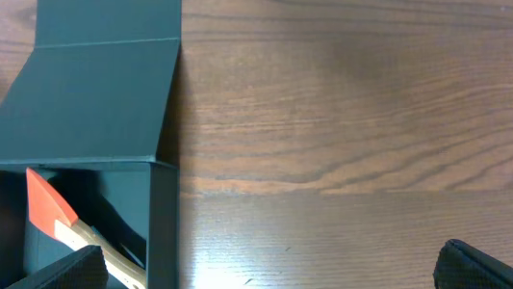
[INFO] finger-to-container near (x=90, y=110) gap: 12.6 inches.
